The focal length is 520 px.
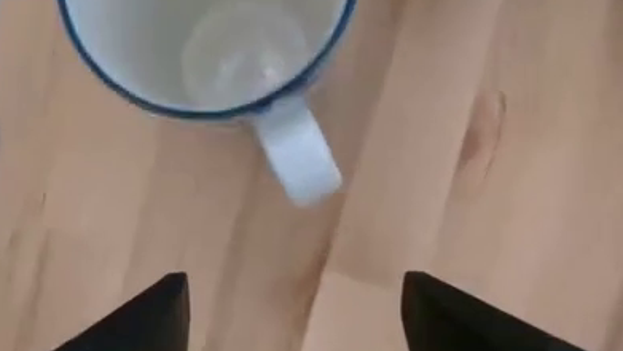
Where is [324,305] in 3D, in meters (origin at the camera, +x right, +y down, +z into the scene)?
(0.005, 0.059, 0.236)

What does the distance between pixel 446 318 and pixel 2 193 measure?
224 mm

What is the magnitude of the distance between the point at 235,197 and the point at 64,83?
0.098 meters

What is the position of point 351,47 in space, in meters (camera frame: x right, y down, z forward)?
(0.017, -0.058, 0.243)

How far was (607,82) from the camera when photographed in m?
0.246

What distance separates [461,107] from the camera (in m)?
0.243

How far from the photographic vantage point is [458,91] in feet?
0.799

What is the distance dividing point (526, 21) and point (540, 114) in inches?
1.65

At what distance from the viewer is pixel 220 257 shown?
235 mm

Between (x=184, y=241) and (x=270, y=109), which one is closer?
(x=270, y=109)

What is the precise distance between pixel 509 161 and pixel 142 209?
0.168 metres

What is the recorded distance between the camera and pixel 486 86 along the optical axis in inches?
9.62

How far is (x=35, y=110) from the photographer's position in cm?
23.6

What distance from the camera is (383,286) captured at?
0.778 feet

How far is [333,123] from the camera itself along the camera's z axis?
24.1cm

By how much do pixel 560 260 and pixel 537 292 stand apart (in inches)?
0.68

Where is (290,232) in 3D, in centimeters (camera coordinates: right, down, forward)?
(-1.0, 2.6, 23.7)

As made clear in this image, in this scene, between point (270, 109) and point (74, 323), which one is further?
point (74, 323)

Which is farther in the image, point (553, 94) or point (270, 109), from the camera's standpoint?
point (553, 94)

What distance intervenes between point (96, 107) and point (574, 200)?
0.222 m

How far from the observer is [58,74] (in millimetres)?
237
